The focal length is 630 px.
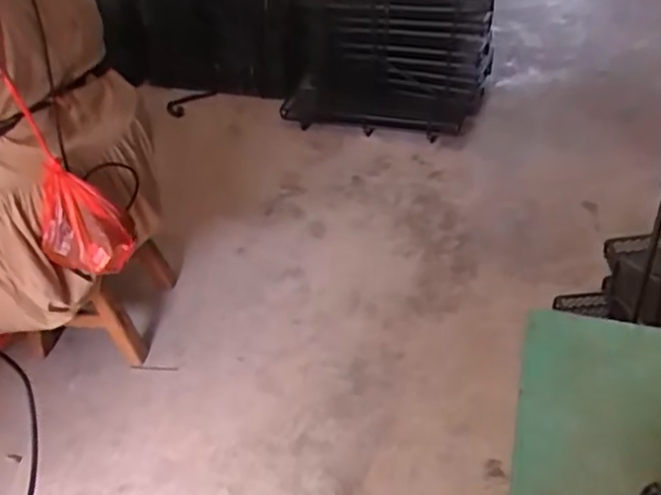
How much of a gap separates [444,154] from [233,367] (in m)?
1.058

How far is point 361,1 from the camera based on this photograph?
2031 mm

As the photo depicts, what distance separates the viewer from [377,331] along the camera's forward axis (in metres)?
1.434

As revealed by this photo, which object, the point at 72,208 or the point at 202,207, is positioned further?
the point at 202,207

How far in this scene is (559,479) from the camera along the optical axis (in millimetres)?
472

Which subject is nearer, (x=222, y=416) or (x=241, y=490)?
(x=241, y=490)

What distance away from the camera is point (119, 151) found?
50.55 inches

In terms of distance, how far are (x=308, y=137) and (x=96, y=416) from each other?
1319mm

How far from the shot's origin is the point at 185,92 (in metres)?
2.604

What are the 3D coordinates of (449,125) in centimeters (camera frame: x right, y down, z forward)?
(40.9, -42.2, 216.0)

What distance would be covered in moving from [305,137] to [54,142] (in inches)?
48.67

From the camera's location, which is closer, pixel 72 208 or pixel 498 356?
pixel 72 208

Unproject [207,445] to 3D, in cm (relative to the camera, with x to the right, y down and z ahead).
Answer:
(-24.3, 39.1, 124.0)

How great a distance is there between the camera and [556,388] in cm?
53.9

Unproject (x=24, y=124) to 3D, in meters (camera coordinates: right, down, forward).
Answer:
(-0.528, -0.214, 1.087)

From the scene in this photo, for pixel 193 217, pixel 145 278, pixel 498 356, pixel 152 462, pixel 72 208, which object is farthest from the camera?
pixel 193 217

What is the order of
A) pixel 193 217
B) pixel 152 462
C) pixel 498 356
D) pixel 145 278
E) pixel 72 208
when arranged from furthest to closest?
pixel 193 217, pixel 145 278, pixel 498 356, pixel 152 462, pixel 72 208

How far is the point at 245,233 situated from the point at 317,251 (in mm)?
214

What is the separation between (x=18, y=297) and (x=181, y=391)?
0.402 m

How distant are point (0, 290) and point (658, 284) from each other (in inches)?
45.20

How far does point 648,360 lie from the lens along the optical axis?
55.7 centimetres

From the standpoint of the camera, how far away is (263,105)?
94.96 inches

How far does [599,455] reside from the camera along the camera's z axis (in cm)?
49.2
